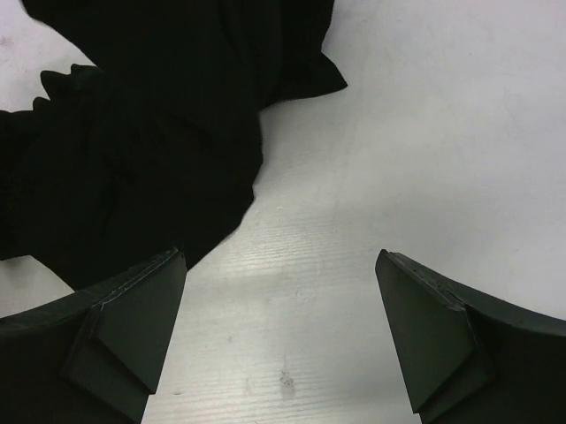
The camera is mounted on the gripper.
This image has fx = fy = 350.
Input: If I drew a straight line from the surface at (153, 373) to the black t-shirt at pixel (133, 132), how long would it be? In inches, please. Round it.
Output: 8 in
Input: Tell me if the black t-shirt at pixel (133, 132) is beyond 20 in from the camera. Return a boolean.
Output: False
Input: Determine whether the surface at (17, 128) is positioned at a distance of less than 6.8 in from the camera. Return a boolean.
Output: False
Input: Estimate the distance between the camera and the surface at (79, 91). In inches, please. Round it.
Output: 12 in
